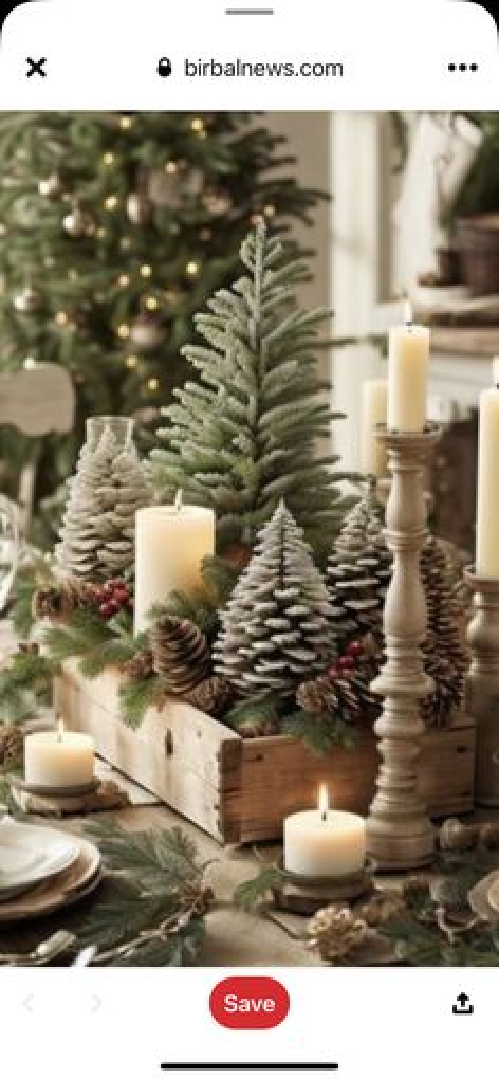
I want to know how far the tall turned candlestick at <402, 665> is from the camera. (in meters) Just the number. 2.704
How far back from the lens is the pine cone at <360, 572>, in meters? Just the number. 2.837
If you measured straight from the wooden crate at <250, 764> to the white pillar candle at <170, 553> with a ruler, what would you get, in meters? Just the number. 0.250
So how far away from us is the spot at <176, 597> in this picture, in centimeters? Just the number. 288.8
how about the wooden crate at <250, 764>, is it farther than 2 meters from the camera Yes
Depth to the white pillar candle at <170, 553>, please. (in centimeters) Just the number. 288.4
